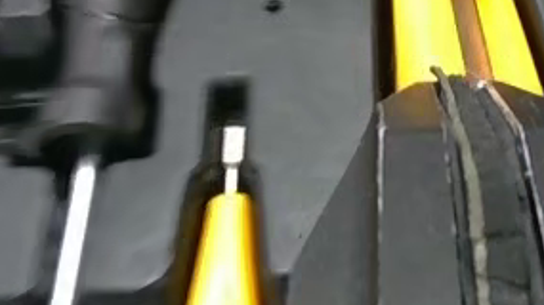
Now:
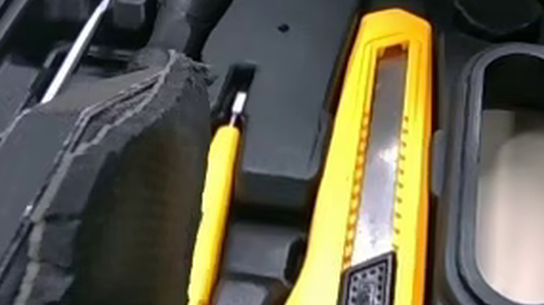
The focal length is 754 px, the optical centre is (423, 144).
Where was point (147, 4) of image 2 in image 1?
[48, 12]
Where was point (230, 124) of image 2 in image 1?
[228, 189]
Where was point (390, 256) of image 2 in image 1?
out of view
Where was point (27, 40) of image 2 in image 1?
out of view
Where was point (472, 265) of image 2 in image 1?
out of view
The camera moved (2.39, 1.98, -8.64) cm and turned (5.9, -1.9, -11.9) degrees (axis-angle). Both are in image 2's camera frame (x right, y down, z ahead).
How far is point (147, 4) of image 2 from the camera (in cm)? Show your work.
Match in image 1: (48, 12)
Lens distortion: small
With the camera's turn undone = (48, 12) rotated by (-5.9, 1.9, 11.9) degrees = (111, 23)
Shift in x = 111 - 147 = -36 px
Pixels from centre = 111 - 423 = -312 px
Depth = (focal length * move right - pixels from centre * move ahead) / shift = (754 * 2.39 - (-312) * (-8.64)) / (-36) = (1802.06 - 2695.68) / (-36) = -893.62 / (-36) = 24.8 cm
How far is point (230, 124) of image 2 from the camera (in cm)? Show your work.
Match in image 1: (228, 189)
Lens distortion: small
With the camera's turn undone = (228, 189) rotated by (-5.9, 1.9, 11.9) degrees = (240, 228)
Shift in y = 228 - 124 = 104 px
Pixels from centre = 228 - 144 = 84 px
Depth = (focal length * move down - pixels from centre * move ahead) / shift = (754 * 1.98 - 84 * (-8.64)) / 104 = (1492.92 - (-725.76)) / 104 = 2218.68 / 104 = 21.3 cm
